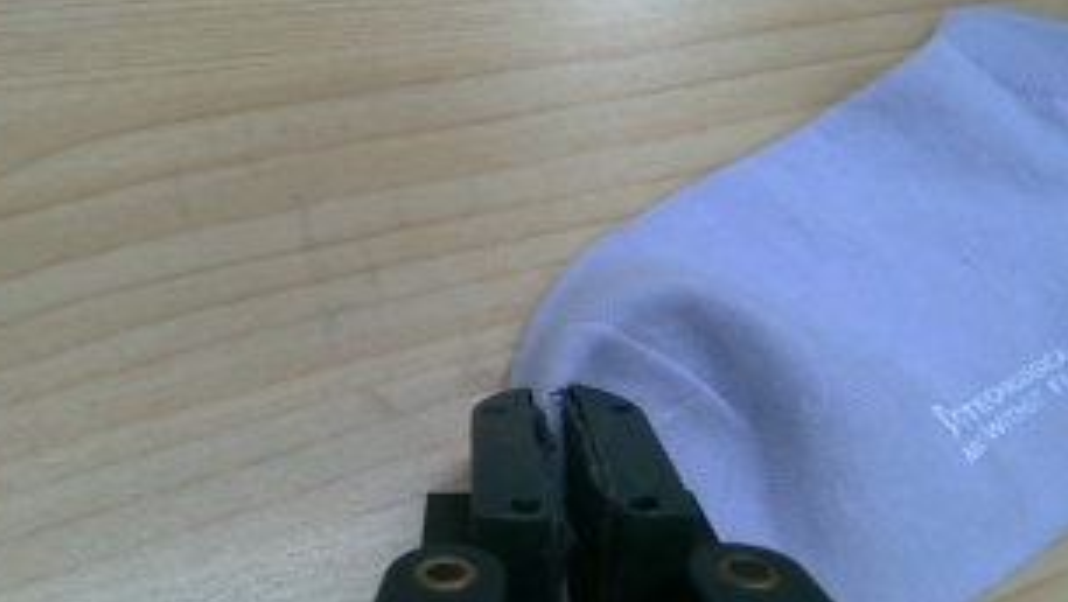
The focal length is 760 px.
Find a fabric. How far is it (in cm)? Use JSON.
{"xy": [894, 320], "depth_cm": 11.7}
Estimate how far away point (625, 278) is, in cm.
10.7
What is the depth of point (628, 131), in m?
0.144
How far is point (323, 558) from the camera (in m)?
0.107
